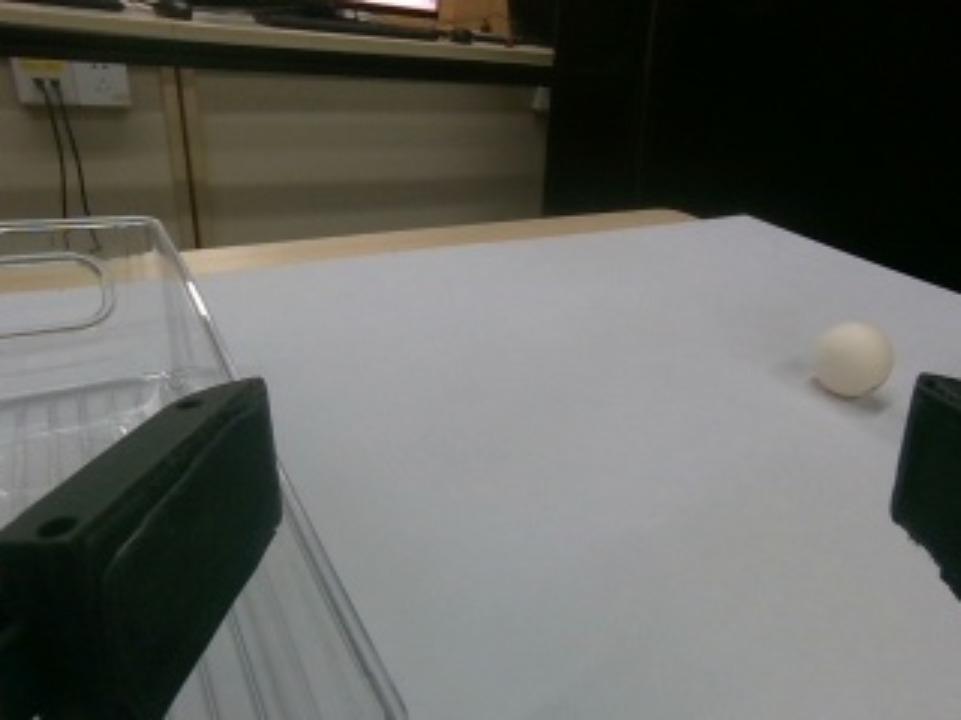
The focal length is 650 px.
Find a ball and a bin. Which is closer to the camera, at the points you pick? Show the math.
Ball: pixel (851, 358), depth ≈ 33.5 cm
Bin: pixel (31, 391), depth ≈ 27.6 cm
Comparison: 27.6 < 33.5
Answer: bin
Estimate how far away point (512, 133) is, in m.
1.80
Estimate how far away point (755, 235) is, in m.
0.61
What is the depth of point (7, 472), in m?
0.23
